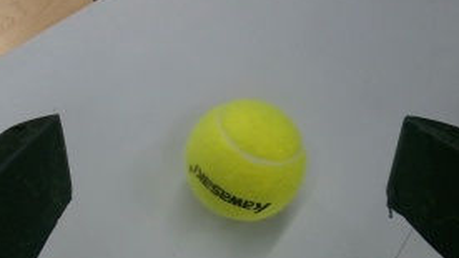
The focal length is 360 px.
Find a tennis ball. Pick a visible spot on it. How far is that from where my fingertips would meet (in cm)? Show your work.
Where the fingertips would meet: at (221, 147), depth ≈ 10.8 cm
Tennis ball: at (246, 155), depth ≈ 17.2 cm
Forward = object depth − fingertip depth = 17.2 − 10.8 = 6.4 cm
Right of the fingertips ≈ 1.5 cm
Down from the fingertips ≈ 0.1 cm
Straight-line distance = √(forward² + right² + down²) = √(6.4² + 1.5² + 0.1²) = 6.6 cm
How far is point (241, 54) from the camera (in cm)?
29.3
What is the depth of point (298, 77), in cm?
28.6
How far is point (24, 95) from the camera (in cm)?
25.3
